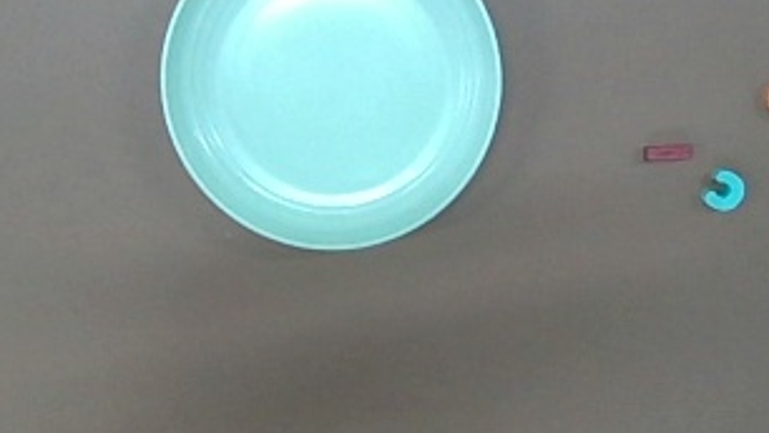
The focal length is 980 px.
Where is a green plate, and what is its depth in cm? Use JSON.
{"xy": [330, 64], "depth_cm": 58.1}
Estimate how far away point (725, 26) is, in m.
0.580
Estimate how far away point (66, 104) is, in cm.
59.3
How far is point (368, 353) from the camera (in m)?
0.616
